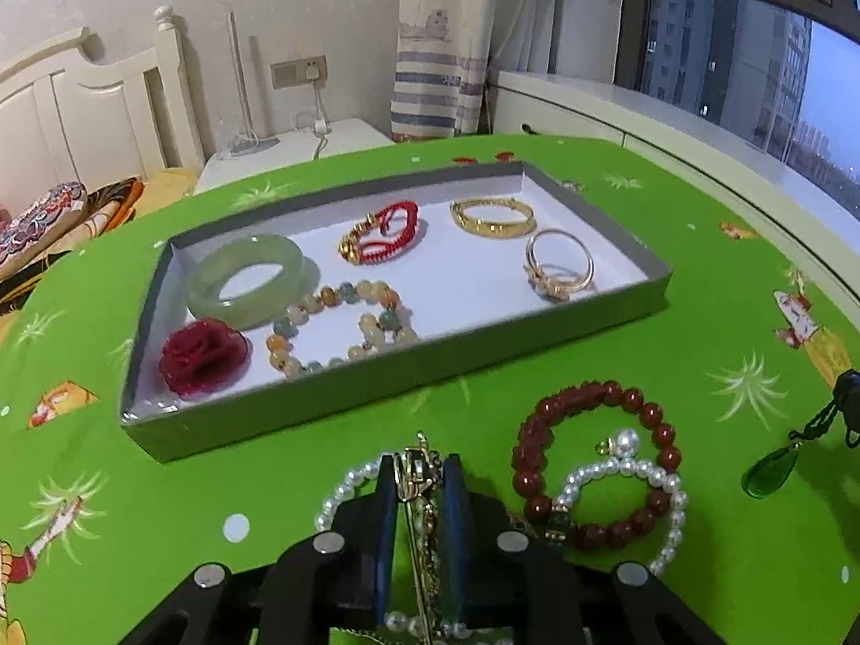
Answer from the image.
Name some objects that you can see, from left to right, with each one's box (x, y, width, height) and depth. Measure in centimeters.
- gray shallow box: [121, 162, 550, 300]; 21.3 cm
- red fabric rose: [159, 318, 92, 78]; 16.4 cm
- green jade bangle: [186, 234, 118, 96]; 19.6 cm
- multicolored bead bracelet: [266, 280, 152, 98]; 18.5 cm
- white pearl bracelet: [314, 453, 76, 80]; 14.2 cm
- red braided bracelet: [337, 200, 82, 64]; 24.2 cm
- gold bangle: [450, 197, 85, 42]; 25.2 cm
- multicolored bead bracelet: [512, 381, 175, 170]; 15.2 cm
- gold bangle: [524, 228, 70, 73]; 20.6 cm
- white pearl necklace: [554, 437, 135, 140]; 13.3 cm

